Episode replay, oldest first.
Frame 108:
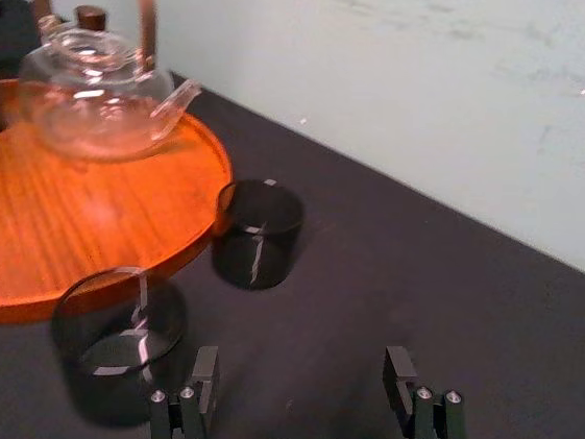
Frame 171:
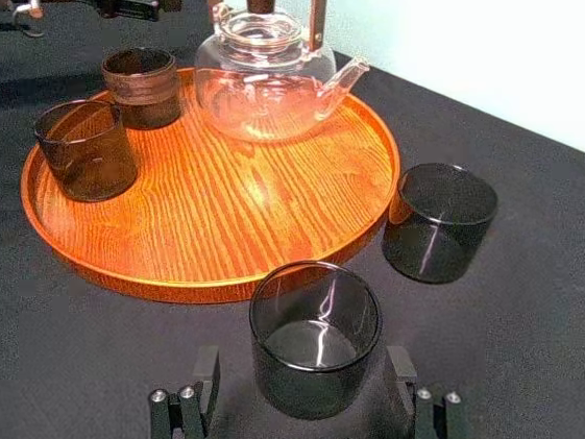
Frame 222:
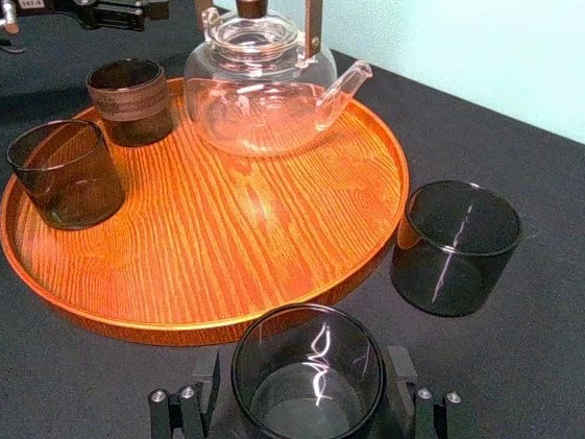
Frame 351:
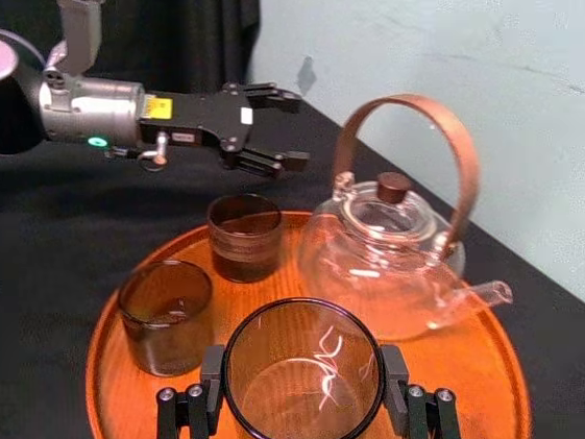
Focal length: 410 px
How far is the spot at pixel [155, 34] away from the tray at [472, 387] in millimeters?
941 mm.
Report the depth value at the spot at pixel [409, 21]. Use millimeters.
562 mm.
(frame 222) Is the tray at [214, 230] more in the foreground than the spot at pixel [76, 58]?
Yes.
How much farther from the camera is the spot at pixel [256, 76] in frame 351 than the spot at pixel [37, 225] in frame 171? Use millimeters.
768 mm.
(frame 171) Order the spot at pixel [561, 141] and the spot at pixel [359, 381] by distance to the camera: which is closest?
The spot at pixel [359, 381].
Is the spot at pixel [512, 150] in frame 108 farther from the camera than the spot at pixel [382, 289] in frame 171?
Yes.
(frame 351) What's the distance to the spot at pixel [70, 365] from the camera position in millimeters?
304 mm.
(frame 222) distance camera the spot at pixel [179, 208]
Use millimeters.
330 mm.
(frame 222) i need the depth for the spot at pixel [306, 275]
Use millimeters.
277 mm.
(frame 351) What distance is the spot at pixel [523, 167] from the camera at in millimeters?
453 mm.
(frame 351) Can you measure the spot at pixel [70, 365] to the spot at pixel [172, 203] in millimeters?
234 mm.
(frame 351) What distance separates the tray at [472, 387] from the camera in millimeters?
312 mm.
